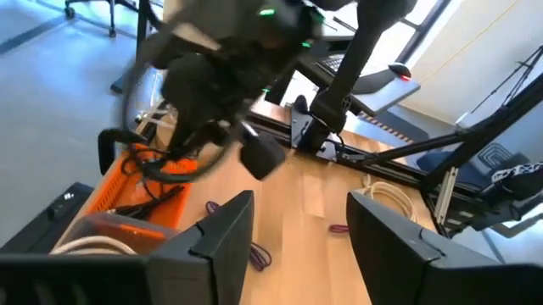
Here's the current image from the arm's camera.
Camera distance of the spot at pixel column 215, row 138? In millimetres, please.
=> 276 mm
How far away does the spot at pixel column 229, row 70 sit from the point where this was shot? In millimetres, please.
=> 242 mm
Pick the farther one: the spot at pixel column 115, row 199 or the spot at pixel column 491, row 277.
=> the spot at pixel column 115, row 199
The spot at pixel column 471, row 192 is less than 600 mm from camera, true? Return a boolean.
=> false
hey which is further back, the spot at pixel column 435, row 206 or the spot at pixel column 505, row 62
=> the spot at pixel column 505, row 62
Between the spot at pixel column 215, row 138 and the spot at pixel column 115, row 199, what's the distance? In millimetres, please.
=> 258 mm
